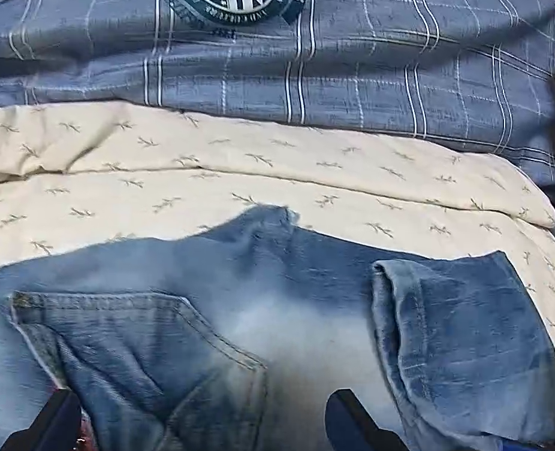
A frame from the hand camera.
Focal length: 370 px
[request] how far is the spot at x=229, y=318 from the cream quilt at x=142, y=166 in real life
Answer in centimetres.
[reply] approx. 20.0 cm
[request] Distance from camera: which is greater, the cream quilt at x=142, y=166 or the spot at x=423, y=398?
[reply] the cream quilt at x=142, y=166
[request] Say the depth of the spot at x=151, y=123. Answer in centimetres.
[reply] approx. 37.8 cm
[request] the depth at the spot at x=110, y=191? Answer in centimetres.
[reply] approx. 30.5 cm
[request] I'd like the distance from the camera to the spot at x=151, y=104. Answer in centimetres.
[reply] approx. 38.3 cm
[request] Which is more close to camera, the spot at x=406, y=254 or the spot at x=24, y=109?
[reply] the spot at x=406, y=254
[request] Give an estimate of the distance between the spot at x=24, y=109 and the spot at x=110, y=191. Answer in centimetres.
[reply] approx. 17.9 cm
[request] How far is the spot at x=229, y=318 from me, looking through this camera? Answer in centimetres.
[reply] approx. 20.4 cm
